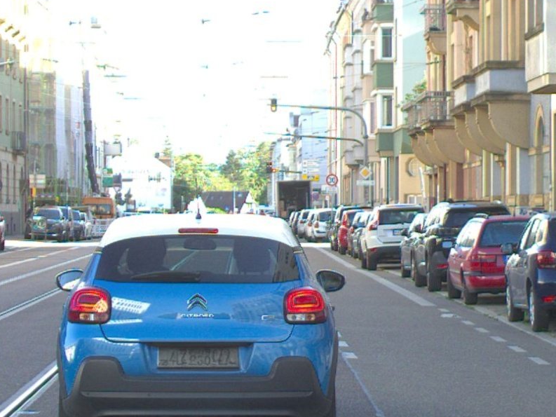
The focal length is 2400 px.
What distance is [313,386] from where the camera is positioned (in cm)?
1365

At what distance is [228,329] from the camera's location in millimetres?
13711

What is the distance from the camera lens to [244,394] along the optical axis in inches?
537

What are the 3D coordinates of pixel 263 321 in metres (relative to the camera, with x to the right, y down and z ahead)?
(-0.08, 0.64, 13.73)

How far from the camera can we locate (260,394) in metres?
13.7

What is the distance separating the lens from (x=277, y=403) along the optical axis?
1362 cm

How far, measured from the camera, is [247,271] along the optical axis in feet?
45.4

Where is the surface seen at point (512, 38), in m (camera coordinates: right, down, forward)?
(6.67, -4.80, 68.27)

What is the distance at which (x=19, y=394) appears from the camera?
20243 millimetres

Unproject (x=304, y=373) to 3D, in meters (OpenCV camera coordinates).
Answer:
(0.15, 0.94, 13.68)

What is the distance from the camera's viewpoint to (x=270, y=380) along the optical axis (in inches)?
537

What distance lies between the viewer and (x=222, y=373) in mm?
13630
